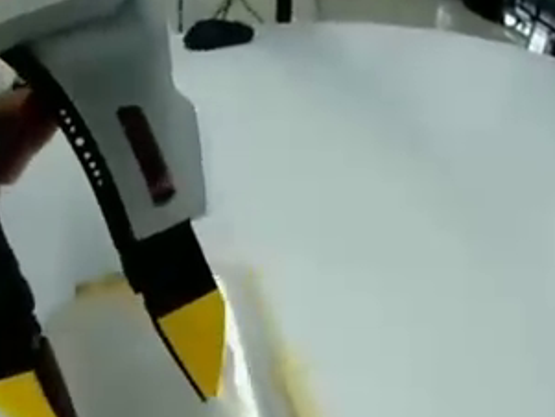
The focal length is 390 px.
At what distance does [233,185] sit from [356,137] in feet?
0.46

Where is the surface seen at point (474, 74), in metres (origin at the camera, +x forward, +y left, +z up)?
(0.553, -0.320, 0.230)

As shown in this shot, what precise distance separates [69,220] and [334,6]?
3305mm

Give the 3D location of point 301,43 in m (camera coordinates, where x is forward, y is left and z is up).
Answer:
(0.550, -0.041, 0.249)

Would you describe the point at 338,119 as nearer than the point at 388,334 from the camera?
No

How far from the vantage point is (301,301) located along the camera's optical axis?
253 millimetres

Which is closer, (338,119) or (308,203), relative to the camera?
(308,203)

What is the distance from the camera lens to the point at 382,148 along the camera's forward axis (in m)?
0.38

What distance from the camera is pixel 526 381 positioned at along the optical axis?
0.718 feet

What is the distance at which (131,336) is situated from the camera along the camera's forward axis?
0.23 metres

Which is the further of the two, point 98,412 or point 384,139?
point 384,139

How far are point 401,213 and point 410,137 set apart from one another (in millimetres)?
118

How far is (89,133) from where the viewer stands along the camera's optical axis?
87mm

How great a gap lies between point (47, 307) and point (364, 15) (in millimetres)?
3288

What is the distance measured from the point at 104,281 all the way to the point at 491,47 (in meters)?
0.83

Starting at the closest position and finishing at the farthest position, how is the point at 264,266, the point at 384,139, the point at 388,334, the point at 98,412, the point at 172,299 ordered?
the point at 172,299 → the point at 98,412 → the point at 388,334 → the point at 264,266 → the point at 384,139

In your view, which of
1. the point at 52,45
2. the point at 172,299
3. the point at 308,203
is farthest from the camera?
the point at 308,203

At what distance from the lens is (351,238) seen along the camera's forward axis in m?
0.29

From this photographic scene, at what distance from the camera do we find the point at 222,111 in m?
0.40

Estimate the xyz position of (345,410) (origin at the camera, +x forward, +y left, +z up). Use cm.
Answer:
(20.4, -4.3, -11.5)

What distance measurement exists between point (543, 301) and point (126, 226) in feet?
1.05

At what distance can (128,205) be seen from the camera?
94mm

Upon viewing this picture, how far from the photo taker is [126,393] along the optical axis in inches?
7.91
